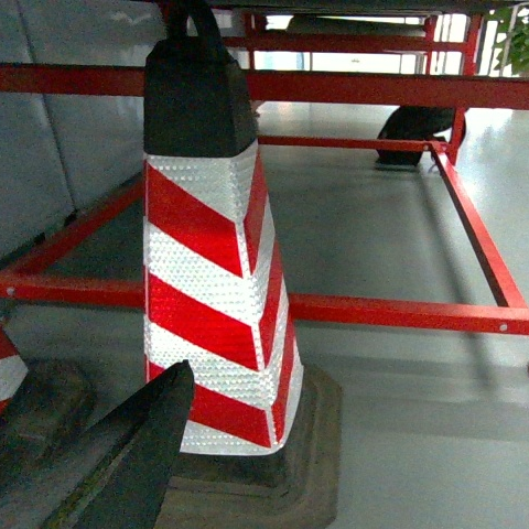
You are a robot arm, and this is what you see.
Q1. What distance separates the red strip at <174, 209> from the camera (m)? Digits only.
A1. 0.481

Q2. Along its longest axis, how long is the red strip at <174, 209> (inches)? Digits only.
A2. 4.7

